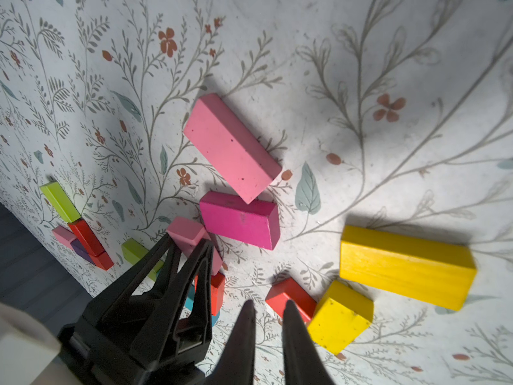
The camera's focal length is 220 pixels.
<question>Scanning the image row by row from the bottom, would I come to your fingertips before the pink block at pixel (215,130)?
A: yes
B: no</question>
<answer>A</answer>
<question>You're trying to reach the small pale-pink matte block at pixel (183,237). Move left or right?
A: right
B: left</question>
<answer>B</answer>
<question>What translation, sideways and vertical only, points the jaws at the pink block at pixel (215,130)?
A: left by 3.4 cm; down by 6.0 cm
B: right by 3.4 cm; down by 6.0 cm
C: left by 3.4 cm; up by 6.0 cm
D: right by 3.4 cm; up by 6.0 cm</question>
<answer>C</answer>
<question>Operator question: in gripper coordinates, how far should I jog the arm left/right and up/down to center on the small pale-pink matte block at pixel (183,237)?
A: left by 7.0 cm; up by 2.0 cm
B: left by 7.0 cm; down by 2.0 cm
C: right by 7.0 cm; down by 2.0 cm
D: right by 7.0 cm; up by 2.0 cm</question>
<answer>B</answer>
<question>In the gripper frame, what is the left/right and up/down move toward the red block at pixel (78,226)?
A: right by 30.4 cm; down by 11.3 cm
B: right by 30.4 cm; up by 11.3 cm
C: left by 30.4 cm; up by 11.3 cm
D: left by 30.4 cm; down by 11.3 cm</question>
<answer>D</answer>
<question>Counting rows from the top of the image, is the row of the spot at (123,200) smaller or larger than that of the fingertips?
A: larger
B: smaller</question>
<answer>B</answer>
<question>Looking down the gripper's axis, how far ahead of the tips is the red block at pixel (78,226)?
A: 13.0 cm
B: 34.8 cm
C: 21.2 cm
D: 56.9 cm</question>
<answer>C</answer>
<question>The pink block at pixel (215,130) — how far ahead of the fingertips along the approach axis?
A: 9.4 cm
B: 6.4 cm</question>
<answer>B</answer>
